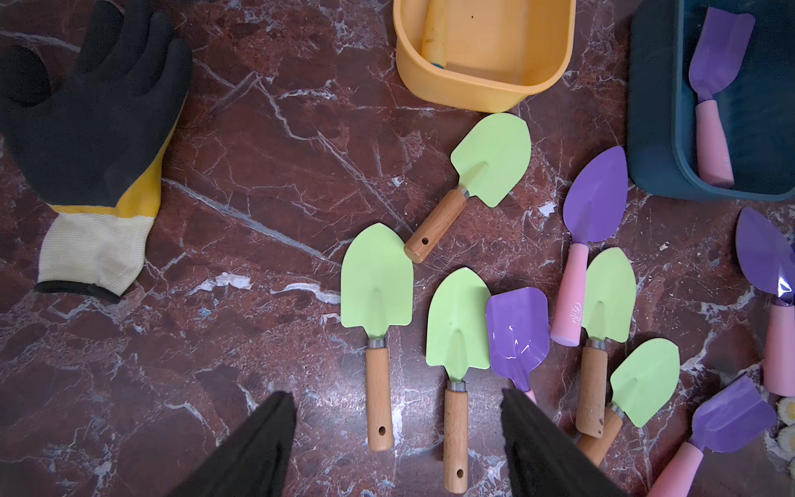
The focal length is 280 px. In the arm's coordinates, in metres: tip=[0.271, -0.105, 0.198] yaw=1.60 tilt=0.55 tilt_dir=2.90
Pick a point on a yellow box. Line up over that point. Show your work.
Yellow box: at (509, 38)
Where the gripper would land: (365, 314)
Offset right in the image ≈ 0.157 m
Offset up in the image ≈ 0.280 m
Image right, in the arm's axes = (cos(yaw), sin(yaw)) = (cos(1.60), sin(1.60)) = (-0.029, 1.000)
Image up, in the arm's axes = (-sin(yaw), cos(yaw)) = (-1.000, -0.029)
Move = offset right * image right + offset up * image up = 0.157 * (-0.029, 1.000) + 0.280 * (-1.000, -0.029) = (-0.285, 0.149) m
Goal = tip + move = (0.271, -0.105) + (-0.285, 0.149) = (-0.014, 0.044) m
Length of the move = sqrt((-0.285)^2 + 0.149^2) = 0.322 m
Lined up before the move (within 0.02 m)? 0.322 >= 0.02, so no
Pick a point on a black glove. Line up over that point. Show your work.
Black glove: at (89, 135)
Where the gripper would land: (365, 314)
Offset right in the image ≈ -0.221 m
Offset up in the image ≈ 0.143 m
Image right, in the arm's axes = (cos(yaw), sin(yaw)) = (cos(1.60), sin(1.60)) = (-0.029, 1.000)
Image up, in the arm's axes = (-sin(yaw), cos(yaw)) = (-1.000, -0.029)
Move = offset right * image right + offset up * image up = -0.221 * (-0.029, 1.000) + 0.143 * (-1.000, -0.029) = (-0.137, -0.225) m
Goal = tip + move = (0.271, -0.105) + (-0.137, -0.225) = (0.134, -0.330) m
Length of the move = sqrt((-0.137)^2 + (-0.225)^2) = 0.263 m
Lined up before the move (within 0.02 m)? 0.263 >= 0.02, so no
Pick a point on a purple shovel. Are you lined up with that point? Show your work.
Purple shovel: at (594, 206)
Where the gripper would land: (365, 314)
Offset right in the image ≈ 0.259 m
Offset up in the image ≈ 0.107 m
Image right, in the arm's axes = (cos(yaw), sin(yaw)) = (cos(1.60), sin(1.60)) = (-0.029, 1.000)
Image up, in the arm's axes = (-sin(yaw), cos(yaw)) = (-1.000, -0.029)
Move = offset right * image right + offset up * image up = 0.259 * (-0.029, 1.000) + 0.107 * (-1.000, -0.029) = (-0.115, 0.256) m
Goal = tip + move = (0.271, -0.105) + (-0.115, 0.256) = (0.156, 0.151) m
Length of the move = sqrt((-0.115)^2 + 0.256^2) = 0.281 m
Lined up (within 0.02 m)? 0.281 >= 0.02, so no
